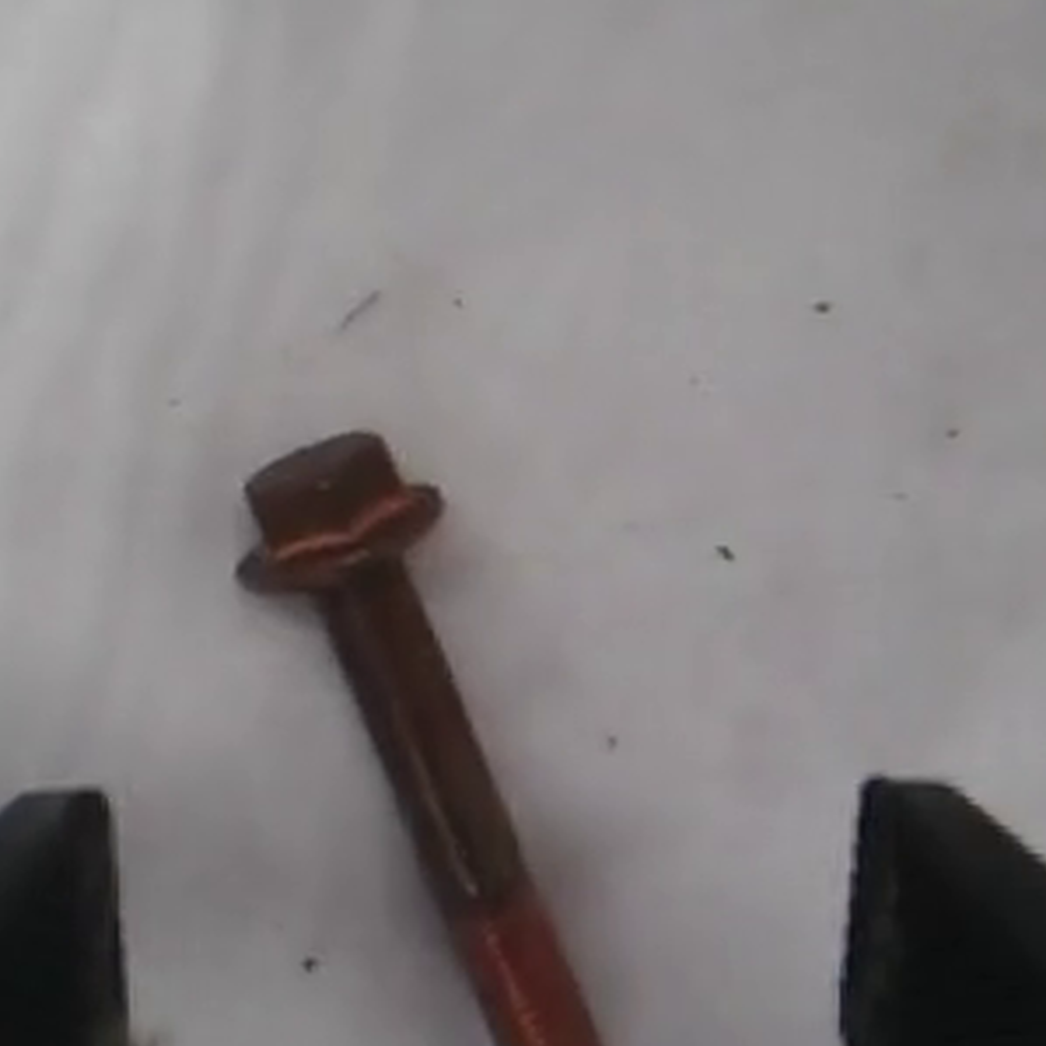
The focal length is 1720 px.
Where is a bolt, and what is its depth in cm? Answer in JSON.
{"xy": [334, 502], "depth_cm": 15.7}
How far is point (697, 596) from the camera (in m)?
0.176
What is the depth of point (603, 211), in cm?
17.3
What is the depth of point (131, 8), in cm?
16.0
